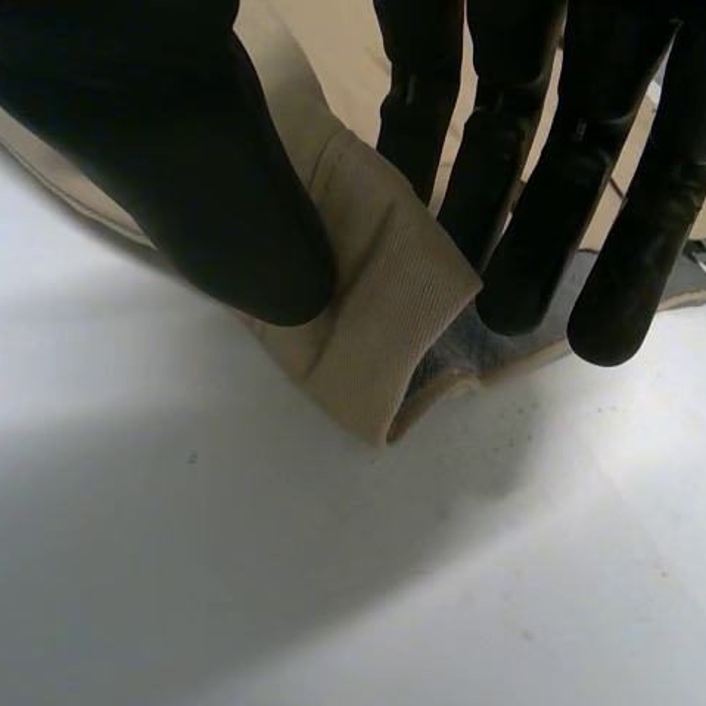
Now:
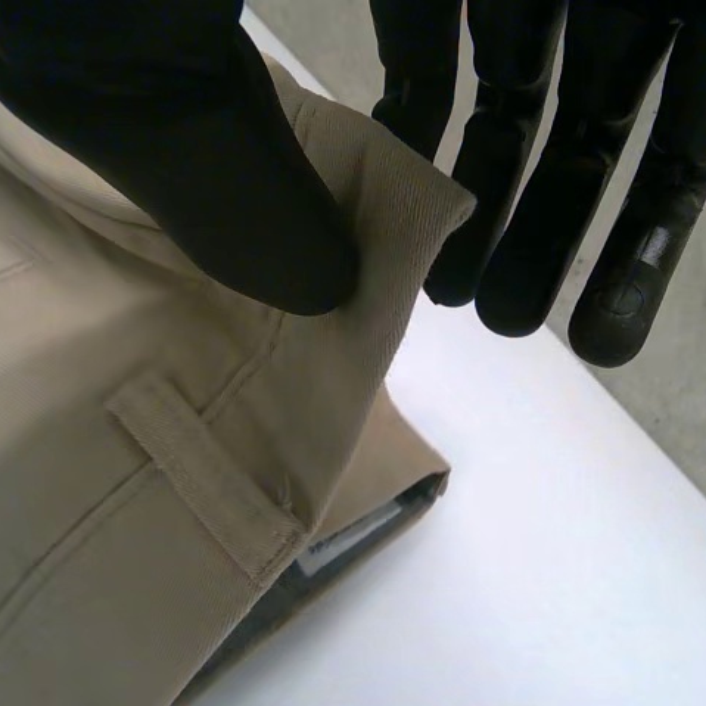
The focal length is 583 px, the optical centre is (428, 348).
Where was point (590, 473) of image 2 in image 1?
out of view
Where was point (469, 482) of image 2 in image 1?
out of view
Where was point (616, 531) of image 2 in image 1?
out of view
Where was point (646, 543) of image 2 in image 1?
out of view
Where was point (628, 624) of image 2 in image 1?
out of view
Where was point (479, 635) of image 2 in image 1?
out of view
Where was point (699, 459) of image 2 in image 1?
out of view
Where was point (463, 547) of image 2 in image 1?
out of view
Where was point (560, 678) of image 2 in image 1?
out of view
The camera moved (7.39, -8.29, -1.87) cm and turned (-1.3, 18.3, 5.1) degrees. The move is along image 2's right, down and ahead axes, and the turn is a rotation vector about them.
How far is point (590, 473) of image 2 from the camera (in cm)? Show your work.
In image 1: out of view, so can't triangulate
Depth ≈ 47.2 cm
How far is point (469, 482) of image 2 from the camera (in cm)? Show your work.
In image 1: out of view, so can't triangulate
Depth ≈ 35.2 cm
